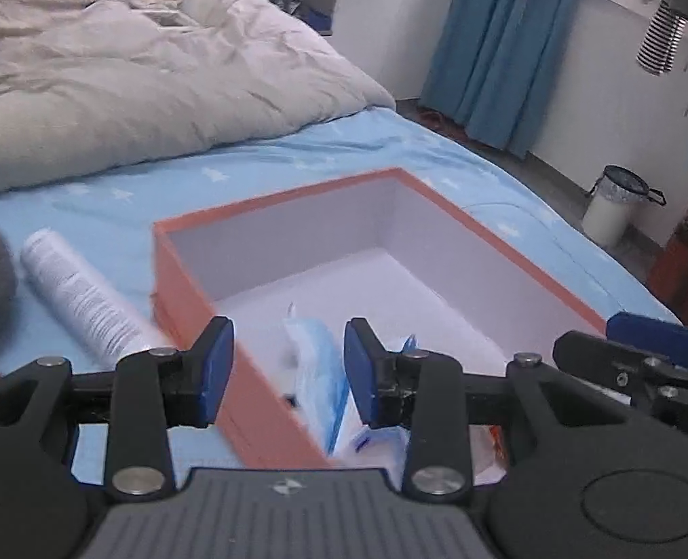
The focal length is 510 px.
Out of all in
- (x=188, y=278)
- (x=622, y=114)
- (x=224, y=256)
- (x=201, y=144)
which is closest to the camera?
(x=188, y=278)

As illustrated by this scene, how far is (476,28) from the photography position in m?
2.185

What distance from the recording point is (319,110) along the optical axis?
0.880 meters

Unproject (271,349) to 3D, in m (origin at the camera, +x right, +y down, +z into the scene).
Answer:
(-0.070, 0.069, 0.492)

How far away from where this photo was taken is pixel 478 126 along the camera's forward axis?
7.667 feet

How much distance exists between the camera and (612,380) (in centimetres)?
18.5

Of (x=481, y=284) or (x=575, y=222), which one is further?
(x=575, y=222)

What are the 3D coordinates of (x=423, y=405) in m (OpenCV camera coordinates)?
(0.014, 0.023, 0.089)

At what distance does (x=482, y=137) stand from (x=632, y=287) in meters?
1.779

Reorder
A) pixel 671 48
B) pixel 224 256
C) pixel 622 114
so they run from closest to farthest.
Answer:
pixel 224 256
pixel 671 48
pixel 622 114

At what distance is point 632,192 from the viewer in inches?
72.67

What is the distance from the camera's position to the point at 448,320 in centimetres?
57.4

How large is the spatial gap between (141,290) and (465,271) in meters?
0.350

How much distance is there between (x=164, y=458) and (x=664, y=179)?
7.756 feet

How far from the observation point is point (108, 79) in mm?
626

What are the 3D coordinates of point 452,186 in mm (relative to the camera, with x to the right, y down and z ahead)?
(182, -151, 829)

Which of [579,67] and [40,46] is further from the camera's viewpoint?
[579,67]

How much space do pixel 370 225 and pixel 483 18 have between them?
6.610 ft

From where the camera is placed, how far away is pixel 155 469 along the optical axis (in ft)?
0.212

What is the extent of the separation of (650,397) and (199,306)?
1.000 feet

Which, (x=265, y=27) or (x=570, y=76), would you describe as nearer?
(x=265, y=27)

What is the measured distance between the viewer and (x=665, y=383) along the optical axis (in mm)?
153

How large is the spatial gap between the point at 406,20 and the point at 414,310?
192.2cm
